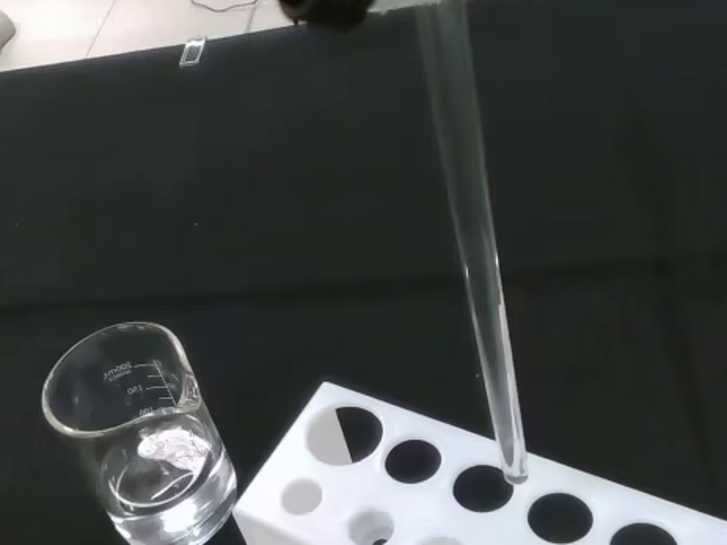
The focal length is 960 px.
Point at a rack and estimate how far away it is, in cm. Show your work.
Location: (467, 534)
Edges: (241, 497), (657, 497)
Size in the image = 657 − 241 = 416 px
Real size ≈ 15.0 cm
Distance = focal length × real size / size in the image = 960 × 15.0 / 416 = 34.6 cm
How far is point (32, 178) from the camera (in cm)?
77.9
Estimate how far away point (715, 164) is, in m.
0.58
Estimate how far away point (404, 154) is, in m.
0.67
